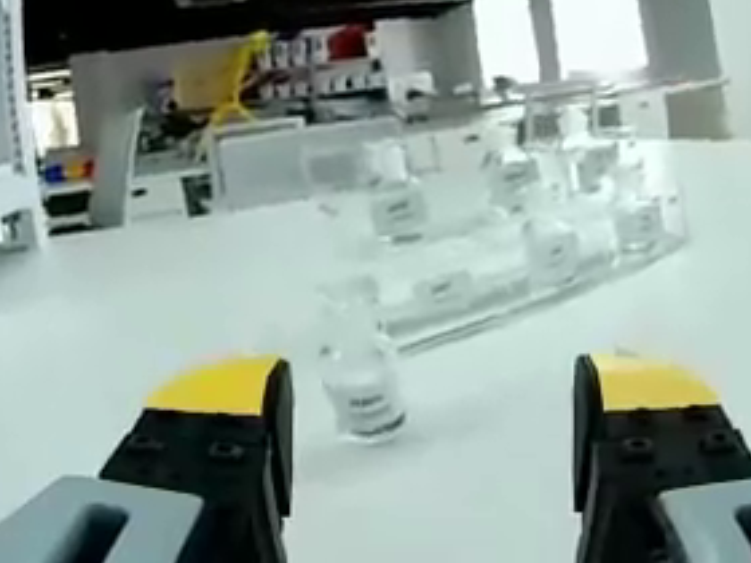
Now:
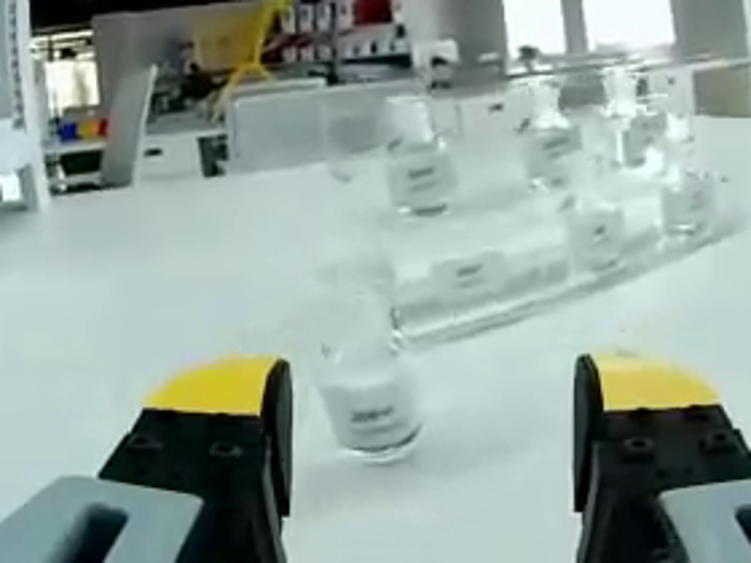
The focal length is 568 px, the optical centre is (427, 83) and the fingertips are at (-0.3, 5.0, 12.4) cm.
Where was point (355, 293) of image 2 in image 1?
[352, 303]
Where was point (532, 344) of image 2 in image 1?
[498, 349]
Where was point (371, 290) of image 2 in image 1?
[365, 301]
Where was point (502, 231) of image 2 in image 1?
[470, 255]
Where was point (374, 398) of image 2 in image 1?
[366, 390]
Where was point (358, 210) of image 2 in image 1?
[343, 240]
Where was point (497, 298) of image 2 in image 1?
[467, 312]
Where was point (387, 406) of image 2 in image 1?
[378, 394]
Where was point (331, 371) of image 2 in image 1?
[330, 367]
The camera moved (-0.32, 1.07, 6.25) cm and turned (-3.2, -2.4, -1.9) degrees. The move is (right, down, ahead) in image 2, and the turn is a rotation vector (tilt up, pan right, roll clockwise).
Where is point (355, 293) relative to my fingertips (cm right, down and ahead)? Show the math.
In image 1: (352, 303)
Lens distortion: too large to triangulate
Estimated depth: about 21.5 cm
Right of the camera: about -2.9 cm
Down from the camera: about 8.4 cm
Offset = (right, down, depth) - fingertips = (-2.9, 8.4, 21.5) - (-0.3, 5.0, 12.4) = (-2.6, 3.4, 9.1) cm
Between the fingers? no
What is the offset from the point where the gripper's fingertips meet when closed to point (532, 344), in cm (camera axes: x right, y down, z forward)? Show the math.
In image 1: (498, 349)
Lens distortion: too large to triangulate
Estimated depth: about 31.6 cm
Right of the camera: about 6.4 cm
Down from the camera: about 15.9 cm
Offset = (right, down, depth) - fingertips = (6.4, 15.9, 31.6) - (-0.3, 5.0, 12.4) = (6.7, 10.9, 19.2) cm
Between the fingers? no
